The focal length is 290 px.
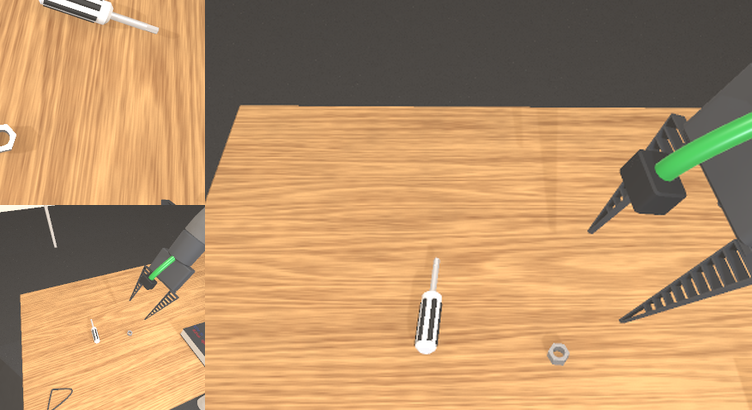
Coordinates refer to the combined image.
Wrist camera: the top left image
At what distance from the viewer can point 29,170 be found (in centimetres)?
18.3

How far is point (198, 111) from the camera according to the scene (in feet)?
0.77

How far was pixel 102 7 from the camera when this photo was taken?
0.21 metres

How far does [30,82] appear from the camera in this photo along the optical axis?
199mm

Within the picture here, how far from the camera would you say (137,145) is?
0.692 feet

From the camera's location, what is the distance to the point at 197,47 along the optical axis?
253 millimetres

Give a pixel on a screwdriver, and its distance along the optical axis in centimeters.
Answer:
(84,6), 21.0 centimeters
